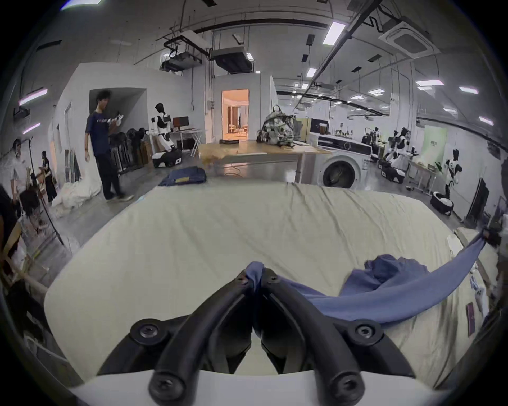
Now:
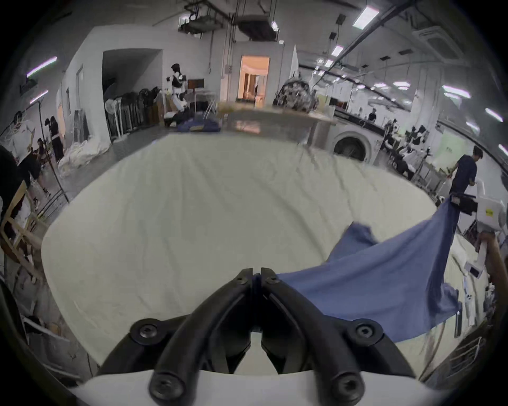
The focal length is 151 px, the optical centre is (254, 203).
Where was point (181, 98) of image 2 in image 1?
[167, 138]
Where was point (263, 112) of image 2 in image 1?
[247, 154]
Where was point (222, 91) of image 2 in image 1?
[207, 127]
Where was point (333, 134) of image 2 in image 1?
[320, 163]
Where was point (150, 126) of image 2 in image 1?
[139, 167]
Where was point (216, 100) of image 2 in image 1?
[202, 136]
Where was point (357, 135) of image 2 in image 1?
[344, 158]
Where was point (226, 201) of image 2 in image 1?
[219, 273]
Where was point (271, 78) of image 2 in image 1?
[252, 108]
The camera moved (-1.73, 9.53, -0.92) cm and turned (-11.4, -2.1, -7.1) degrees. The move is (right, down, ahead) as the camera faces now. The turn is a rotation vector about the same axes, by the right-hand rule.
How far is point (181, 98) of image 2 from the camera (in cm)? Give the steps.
In image 1: (167, 138)
Lens distortion: too large to triangulate
Estimated depth ≈ 266.2 cm
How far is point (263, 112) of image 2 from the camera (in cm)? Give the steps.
In image 1: (247, 154)
Lens distortion: too large to triangulate
Estimated depth ≈ 82.4 cm
